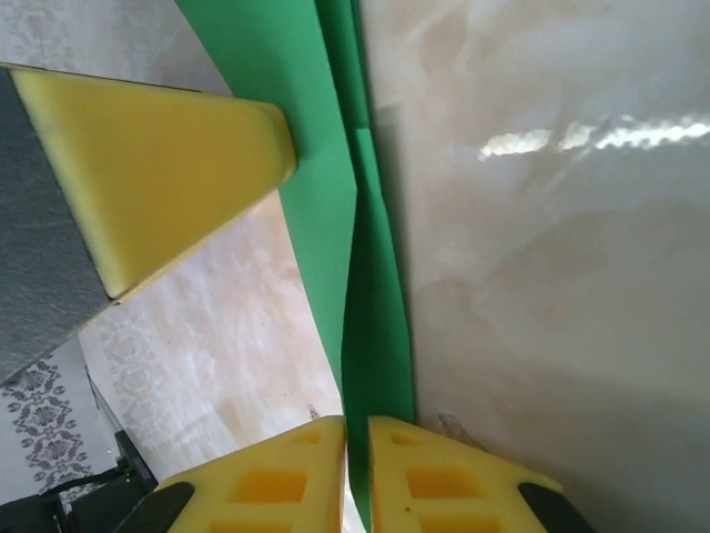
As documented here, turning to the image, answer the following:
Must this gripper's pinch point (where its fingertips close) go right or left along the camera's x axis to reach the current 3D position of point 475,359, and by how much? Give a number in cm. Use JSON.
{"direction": "right", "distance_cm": 2.0}

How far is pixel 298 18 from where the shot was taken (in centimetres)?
7.9

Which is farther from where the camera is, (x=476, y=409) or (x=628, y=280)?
(x=476, y=409)

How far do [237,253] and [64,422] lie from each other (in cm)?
67.4

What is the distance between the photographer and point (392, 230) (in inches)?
3.23

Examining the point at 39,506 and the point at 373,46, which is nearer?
the point at 373,46

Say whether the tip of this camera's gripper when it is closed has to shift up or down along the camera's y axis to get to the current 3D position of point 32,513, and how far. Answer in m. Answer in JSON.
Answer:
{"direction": "down", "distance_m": 0.168}

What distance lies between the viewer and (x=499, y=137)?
6.1 cm

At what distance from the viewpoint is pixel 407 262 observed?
0.266 feet

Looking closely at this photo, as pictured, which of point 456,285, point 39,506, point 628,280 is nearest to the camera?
point 628,280

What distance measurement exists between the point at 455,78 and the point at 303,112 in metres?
0.03

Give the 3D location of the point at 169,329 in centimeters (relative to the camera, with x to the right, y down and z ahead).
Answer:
(-9.5, 3.0, 22.2)

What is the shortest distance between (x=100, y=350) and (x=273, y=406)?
1.270 feet

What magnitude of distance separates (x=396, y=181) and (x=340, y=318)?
32mm

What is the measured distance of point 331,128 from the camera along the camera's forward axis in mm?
81

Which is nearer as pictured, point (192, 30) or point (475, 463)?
point (475, 463)

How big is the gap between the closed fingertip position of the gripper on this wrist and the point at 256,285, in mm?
57

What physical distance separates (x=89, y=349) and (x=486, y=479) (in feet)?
1.89

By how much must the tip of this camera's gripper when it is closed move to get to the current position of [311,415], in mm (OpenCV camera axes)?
(-13, 6, 33)

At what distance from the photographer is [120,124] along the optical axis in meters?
0.06

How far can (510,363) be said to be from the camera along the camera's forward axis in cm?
7.0

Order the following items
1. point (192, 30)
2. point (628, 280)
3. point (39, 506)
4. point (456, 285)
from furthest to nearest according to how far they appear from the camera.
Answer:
1. point (39, 506)
2. point (192, 30)
3. point (456, 285)
4. point (628, 280)

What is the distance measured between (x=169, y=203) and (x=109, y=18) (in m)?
0.15

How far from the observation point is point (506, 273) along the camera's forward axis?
0.07 m

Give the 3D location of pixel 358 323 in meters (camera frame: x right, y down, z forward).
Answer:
(0.001, 0.011, 0.090)

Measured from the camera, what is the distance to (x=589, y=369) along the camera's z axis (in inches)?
2.36

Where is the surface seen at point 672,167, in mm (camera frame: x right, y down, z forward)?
(35, -11, 47)
